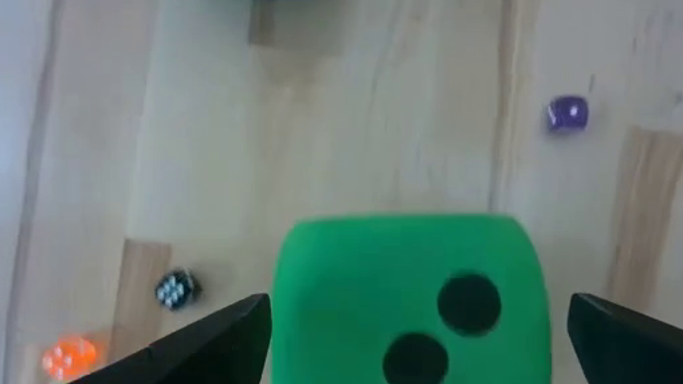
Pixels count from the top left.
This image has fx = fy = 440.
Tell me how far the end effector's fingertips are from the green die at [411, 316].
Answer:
0.6 cm
